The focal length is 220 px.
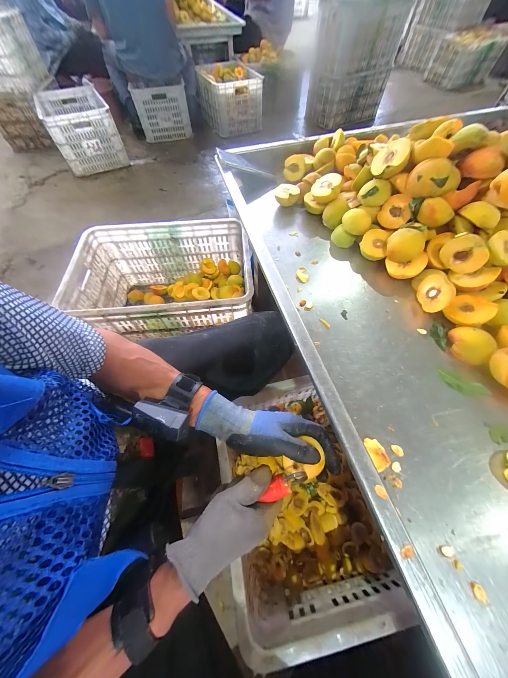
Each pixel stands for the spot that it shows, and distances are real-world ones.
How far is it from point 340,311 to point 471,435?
0.821ft

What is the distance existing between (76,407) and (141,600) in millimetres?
188

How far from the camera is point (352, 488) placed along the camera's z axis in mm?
481

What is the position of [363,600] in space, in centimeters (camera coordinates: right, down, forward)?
(16.4, 39.1, 33.3)

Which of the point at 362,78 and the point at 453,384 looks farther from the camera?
the point at 362,78

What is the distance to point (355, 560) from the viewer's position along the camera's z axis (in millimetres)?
419

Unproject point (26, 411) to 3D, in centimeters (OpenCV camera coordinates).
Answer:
(-16.0, 5.1, 15.6)

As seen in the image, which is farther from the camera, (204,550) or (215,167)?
(215,167)

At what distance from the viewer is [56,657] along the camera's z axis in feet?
0.639

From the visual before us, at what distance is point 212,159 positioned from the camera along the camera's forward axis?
4.641 ft

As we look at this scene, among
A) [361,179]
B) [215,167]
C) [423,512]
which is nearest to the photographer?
[423,512]

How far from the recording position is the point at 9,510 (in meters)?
0.138

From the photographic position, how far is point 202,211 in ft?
4.196

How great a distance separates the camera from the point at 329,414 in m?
0.274

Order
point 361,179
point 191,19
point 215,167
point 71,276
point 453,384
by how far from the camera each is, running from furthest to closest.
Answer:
1. point 191,19
2. point 215,167
3. point 71,276
4. point 361,179
5. point 453,384

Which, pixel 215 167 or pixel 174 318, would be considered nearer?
pixel 174 318

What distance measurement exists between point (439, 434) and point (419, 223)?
0.385 metres

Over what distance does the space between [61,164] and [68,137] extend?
0.336 m

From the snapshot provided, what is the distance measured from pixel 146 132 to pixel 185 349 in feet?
6.548

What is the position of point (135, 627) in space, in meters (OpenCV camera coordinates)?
(-0.104, 0.253, 0.194)

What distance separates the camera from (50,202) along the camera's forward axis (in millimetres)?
1270

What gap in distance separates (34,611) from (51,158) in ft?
7.394

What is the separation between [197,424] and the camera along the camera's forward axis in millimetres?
301
